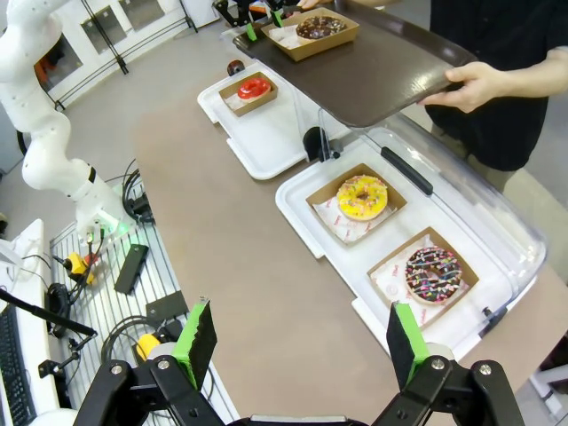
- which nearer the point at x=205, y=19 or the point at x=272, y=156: point at x=272, y=156
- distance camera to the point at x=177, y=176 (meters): 0.78
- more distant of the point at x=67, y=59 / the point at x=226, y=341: point at x=67, y=59
